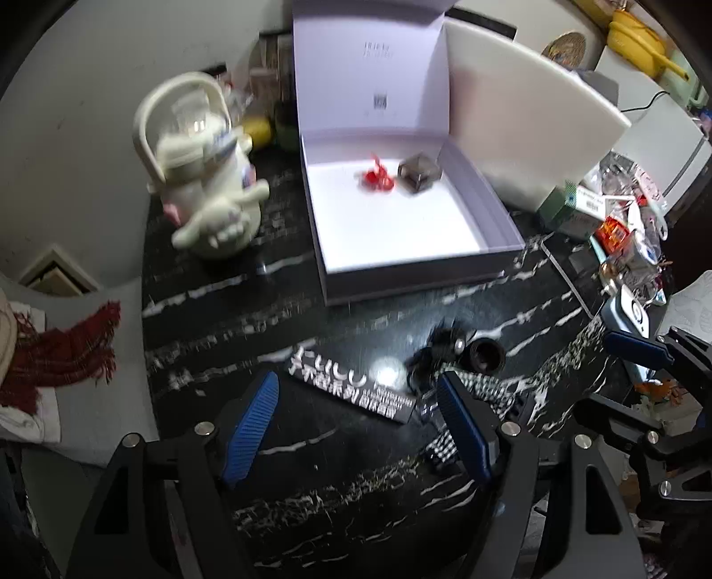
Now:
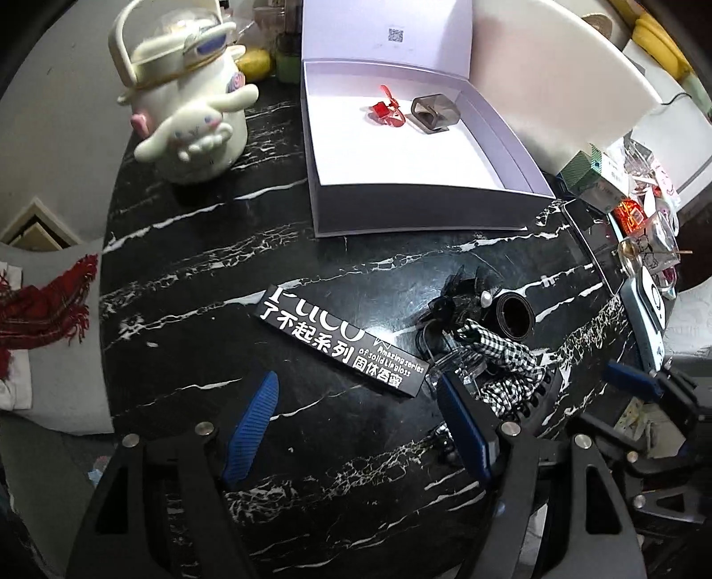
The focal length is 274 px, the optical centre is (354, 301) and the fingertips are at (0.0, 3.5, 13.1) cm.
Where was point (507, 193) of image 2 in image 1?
[481, 254]
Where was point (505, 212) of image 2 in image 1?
[482, 265]
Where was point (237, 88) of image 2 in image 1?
[250, 184]
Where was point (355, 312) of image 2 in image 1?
[359, 363]
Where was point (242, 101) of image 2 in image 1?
[257, 196]
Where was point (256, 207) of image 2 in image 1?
[275, 277]
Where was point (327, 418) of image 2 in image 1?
[342, 443]
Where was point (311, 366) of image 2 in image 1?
[326, 405]
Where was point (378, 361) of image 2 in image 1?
[377, 399]
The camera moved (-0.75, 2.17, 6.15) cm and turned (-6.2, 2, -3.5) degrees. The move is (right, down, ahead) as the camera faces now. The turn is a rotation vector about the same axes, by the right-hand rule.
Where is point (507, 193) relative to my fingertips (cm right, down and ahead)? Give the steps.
Same point in image 1: (481, 254)
Lens distortion: too large to triangulate
Estimated depth ≈ 18.7 cm
Right of the camera ≈ 12.5 cm
Down from the camera ≈ -8.8 cm
Offset = (right, down, depth) - fingertips = (12.5, -8.8, 18.7) - (0.0, 3.5, 13.1) = (12.5, -12.3, 5.6) cm
Between the fingers? no
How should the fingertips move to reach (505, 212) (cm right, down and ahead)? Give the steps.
Same point in image 1: (482, 265)
Lens distortion: too large to triangulate
Estimated depth ≈ 21.4 cm
Right of the camera ≈ 13.8 cm
Down from the camera ≈ -8.2 cm
Offset = (right, down, depth) - fingertips = (13.8, -8.2, 21.4) - (0.0, 3.5, 13.1) = (13.8, -11.7, 8.3) cm
Between the fingers? no
